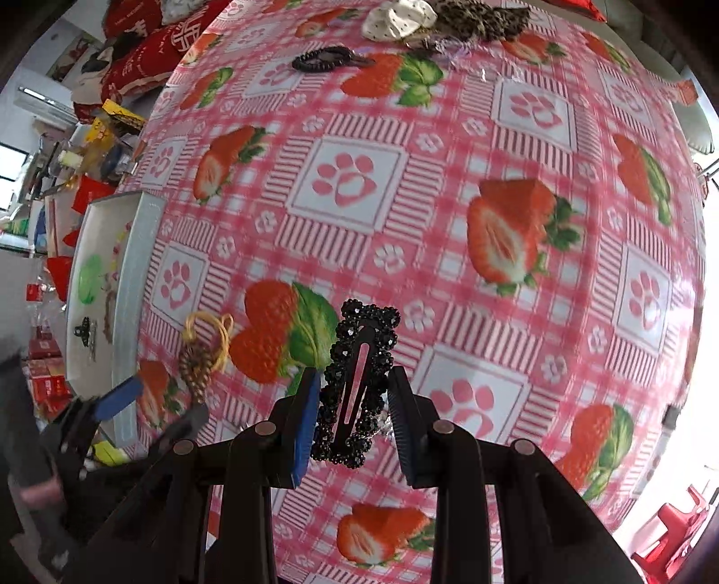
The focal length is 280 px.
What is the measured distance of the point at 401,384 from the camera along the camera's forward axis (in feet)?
0.34

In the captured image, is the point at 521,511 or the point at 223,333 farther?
the point at 223,333

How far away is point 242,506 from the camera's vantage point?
4.7cm

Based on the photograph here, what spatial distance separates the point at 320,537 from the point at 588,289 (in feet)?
0.92

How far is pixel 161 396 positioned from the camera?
22.1cm

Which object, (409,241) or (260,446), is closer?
(260,446)

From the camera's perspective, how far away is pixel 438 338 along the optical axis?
0.16m

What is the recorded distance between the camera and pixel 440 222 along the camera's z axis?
166 mm

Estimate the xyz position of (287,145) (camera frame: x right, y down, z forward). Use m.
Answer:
(-0.054, -0.134, 0.198)

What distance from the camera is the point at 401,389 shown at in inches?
3.98

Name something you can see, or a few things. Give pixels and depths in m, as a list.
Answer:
- strawberry tablecloth (449,224): 0.164 m

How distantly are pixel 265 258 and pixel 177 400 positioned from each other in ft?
0.53

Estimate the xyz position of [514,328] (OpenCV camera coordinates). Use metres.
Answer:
(0.100, 0.014, 0.149)

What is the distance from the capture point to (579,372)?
13.4 centimetres

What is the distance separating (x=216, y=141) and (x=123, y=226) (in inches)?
6.57

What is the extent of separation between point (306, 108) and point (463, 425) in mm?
278

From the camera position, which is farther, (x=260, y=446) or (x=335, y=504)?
(x=335, y=504)

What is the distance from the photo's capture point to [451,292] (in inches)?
6.35
